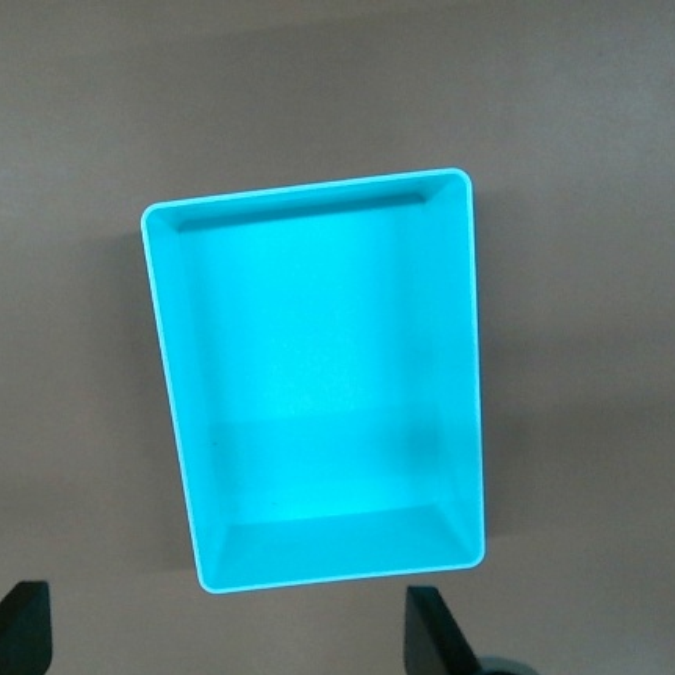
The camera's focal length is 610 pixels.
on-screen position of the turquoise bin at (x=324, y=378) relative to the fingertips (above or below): above
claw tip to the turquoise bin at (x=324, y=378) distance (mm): 404
